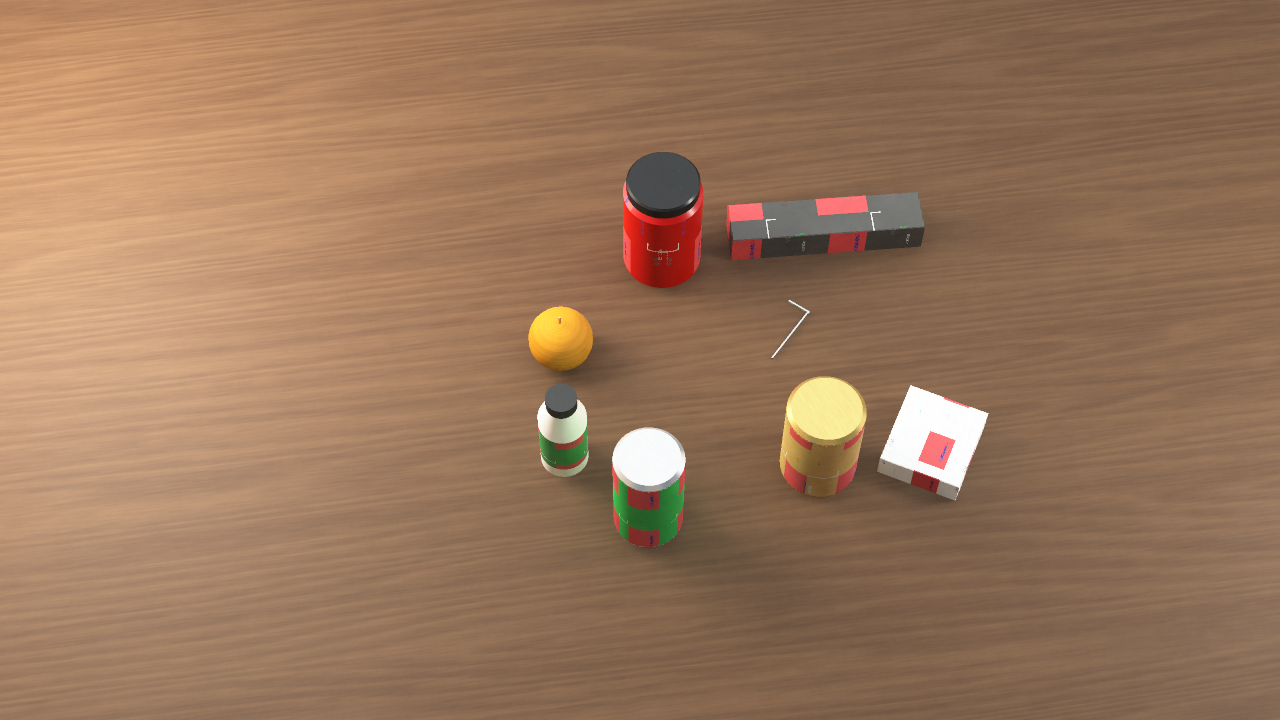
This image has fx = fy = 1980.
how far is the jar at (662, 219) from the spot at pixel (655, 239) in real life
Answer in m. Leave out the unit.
0.03
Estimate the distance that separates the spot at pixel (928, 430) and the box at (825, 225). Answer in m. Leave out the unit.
0.25
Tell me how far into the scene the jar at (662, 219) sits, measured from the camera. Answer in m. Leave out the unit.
1.92
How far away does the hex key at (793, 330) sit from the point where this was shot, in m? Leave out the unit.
1.99
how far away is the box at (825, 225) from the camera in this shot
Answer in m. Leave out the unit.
2.02
